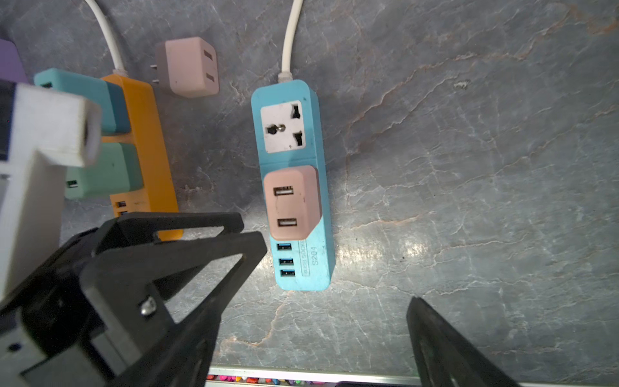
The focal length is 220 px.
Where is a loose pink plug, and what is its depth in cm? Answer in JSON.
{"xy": [191, 67], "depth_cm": 18.6}
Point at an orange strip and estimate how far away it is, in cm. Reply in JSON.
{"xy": [147, 134], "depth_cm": 21.5}
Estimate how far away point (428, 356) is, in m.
0.08
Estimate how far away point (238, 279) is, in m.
0.13
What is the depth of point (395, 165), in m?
0.18
